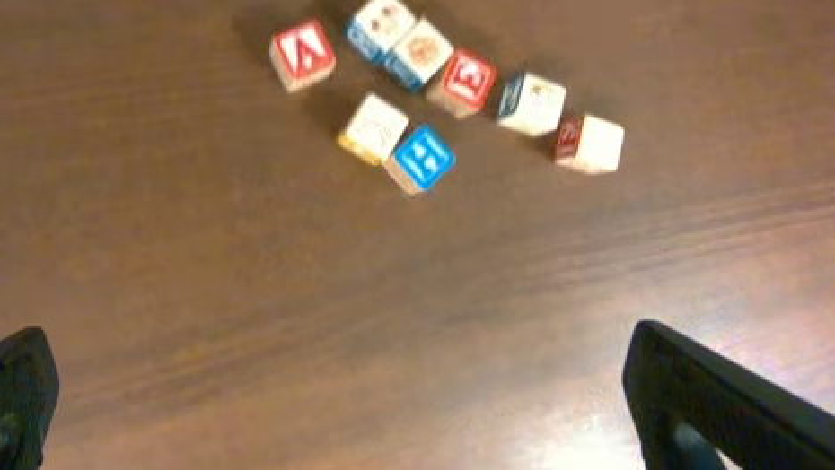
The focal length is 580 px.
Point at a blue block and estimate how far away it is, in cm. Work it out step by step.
Position in the image: (424, 156)
Opposite edges: (407, 140), (442, 174)
Apparent span = √((442 − 407)² + (174 − 140)²) = 49 px
Physical span ≈ 3.0 cm
Distance = focal length × physical span ÷ apparent span = 580 × 3.0 ÷ 49 = 35.5 cm
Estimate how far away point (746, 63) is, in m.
0.464
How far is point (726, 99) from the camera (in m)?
0.455
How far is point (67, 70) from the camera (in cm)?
35.7
